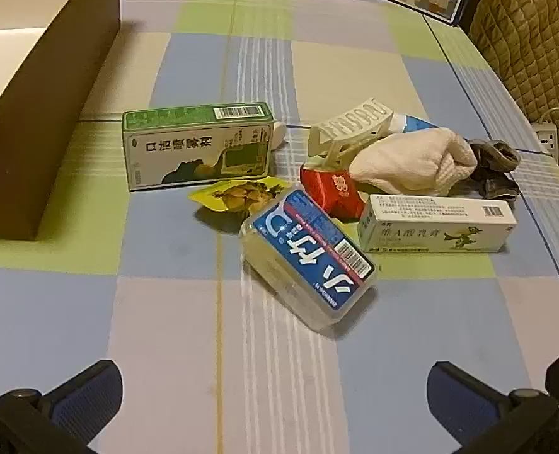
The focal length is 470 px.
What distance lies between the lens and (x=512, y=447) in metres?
0.068

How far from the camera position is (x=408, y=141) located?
0.351 metres

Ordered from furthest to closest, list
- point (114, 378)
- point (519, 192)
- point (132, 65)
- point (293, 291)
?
point (132, 65) → point (519, 192) → point (293, 291) → point (114, 378)

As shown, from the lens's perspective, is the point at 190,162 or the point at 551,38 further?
the point at 551,38

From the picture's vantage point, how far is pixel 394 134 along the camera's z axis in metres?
0.373

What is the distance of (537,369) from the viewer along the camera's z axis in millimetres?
289

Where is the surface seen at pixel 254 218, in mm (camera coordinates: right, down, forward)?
(-15, -5, 277)

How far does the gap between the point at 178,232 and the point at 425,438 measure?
0.687ft

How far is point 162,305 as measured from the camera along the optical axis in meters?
0.282

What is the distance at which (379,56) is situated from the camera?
0.528m

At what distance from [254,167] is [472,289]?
18.8 cm

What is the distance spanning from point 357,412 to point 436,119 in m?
0.323

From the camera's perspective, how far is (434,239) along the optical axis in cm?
33.0

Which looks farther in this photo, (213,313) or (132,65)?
(132,65)

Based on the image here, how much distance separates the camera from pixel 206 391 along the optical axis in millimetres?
251

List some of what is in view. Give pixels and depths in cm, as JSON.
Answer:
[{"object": "yellow snack packet", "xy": [236, 194], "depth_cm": 32.4}, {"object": "white cloth", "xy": [413, 160], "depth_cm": 34.4}, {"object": "long white box", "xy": [438, 230], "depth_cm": 32.4}, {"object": "blue label", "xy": [311, 259], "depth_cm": 27.4}, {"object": "white clip", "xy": [350, 131], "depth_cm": 36.0}, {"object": "green box", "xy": [198, 153], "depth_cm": 33.5}]

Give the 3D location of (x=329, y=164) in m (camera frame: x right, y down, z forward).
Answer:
(0.038, -0.048, 0.356)
